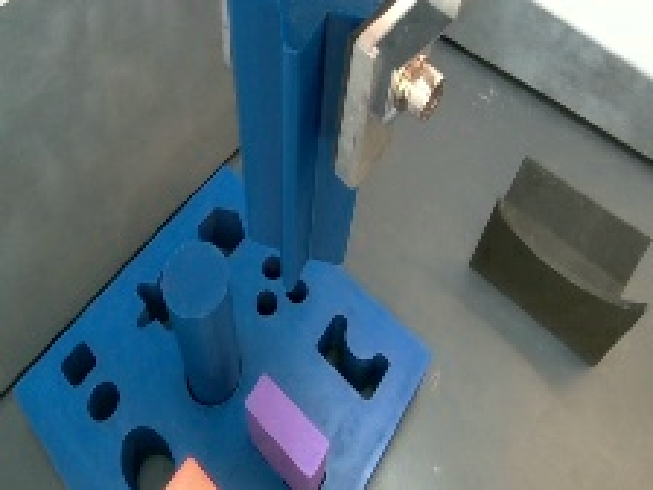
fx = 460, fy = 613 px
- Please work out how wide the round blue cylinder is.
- ~3.5 centimeters.
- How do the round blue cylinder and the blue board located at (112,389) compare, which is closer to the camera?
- The round blue cylinder.
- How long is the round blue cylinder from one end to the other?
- ~10.4 centimeters.
